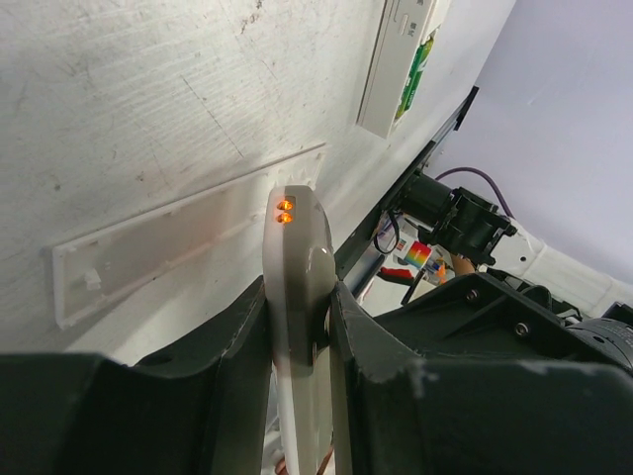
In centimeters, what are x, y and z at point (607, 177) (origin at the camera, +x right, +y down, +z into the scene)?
(52.4, -11.5, 68.6)

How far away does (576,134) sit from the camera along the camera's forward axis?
2.206 feet

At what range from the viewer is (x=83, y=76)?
7.6 centimetres

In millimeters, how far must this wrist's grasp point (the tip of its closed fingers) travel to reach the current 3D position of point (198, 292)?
53

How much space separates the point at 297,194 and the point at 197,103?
0.042 meters

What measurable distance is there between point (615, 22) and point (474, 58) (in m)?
0.234

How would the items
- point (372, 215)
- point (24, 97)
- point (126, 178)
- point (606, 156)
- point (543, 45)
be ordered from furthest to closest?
point (606, 156), point (543, 45), point (372, 215), point (126, 178), point (24, 97)

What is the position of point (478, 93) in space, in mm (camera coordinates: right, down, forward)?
(305, -276, 719)

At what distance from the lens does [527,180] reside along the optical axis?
77.0cm

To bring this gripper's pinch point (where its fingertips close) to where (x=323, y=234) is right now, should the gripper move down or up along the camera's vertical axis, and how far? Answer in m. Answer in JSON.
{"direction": "up", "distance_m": 0.020}

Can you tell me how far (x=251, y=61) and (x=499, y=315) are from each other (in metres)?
0.166

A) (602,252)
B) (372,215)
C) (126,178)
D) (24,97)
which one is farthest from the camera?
(602,252)

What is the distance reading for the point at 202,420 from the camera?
58 millimetres

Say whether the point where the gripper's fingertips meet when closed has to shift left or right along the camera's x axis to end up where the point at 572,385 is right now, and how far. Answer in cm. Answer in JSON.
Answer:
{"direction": "right", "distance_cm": 2.7}

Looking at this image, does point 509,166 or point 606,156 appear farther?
point 509,166

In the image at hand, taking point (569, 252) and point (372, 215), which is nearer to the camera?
point (372, 215)

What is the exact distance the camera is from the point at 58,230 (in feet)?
0.299

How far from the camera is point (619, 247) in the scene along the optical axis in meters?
0.749

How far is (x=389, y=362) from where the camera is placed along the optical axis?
72 mm

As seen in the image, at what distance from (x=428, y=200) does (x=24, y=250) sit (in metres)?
0.499

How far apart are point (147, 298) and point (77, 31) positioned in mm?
93

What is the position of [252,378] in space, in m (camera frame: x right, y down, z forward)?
(-0.016, 0.035, 0.100)

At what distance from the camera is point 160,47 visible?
3.49 inches

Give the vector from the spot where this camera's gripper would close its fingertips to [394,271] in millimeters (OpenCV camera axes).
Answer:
(240, 70, 998)

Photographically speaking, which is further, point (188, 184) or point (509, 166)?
point (509, 166)

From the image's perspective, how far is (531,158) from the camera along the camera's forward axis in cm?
74.0

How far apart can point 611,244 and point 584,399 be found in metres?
0.913
